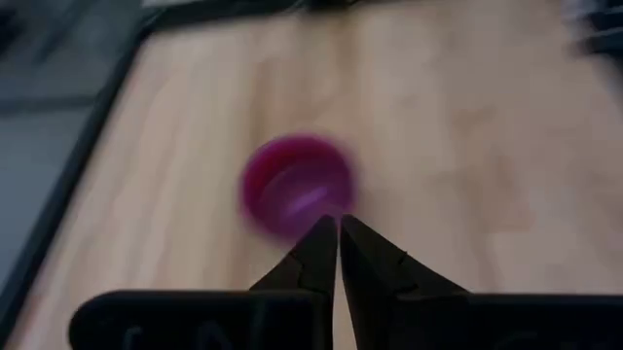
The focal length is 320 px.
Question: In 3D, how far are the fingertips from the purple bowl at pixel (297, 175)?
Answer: 241 mm

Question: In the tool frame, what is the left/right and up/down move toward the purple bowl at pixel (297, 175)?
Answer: left by 29 mm and down by 61 mm

